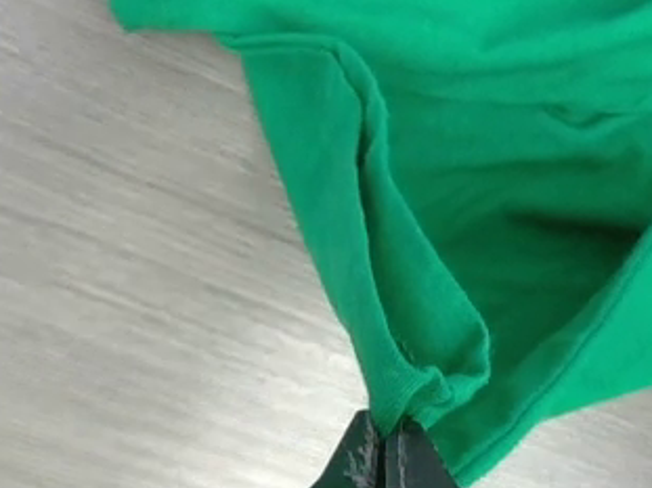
[INFO] the surface at (x=28, y=323) distance from the surface at (x=520, y=375): 18 centimetres.
[INFO] estimated depth of the cloth seen at (x=573, y=139): 30 centimetres.
